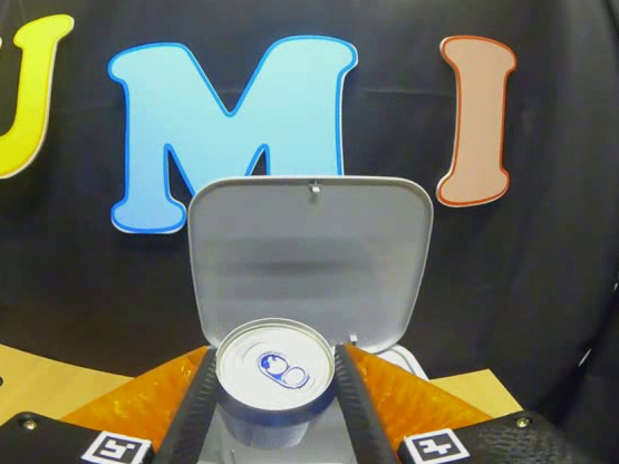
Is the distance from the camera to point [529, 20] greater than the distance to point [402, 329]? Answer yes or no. Yes
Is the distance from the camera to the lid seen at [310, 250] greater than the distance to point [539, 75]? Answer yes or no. No
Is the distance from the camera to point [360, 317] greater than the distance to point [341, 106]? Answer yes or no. No
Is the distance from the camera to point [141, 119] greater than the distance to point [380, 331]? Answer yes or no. Yes
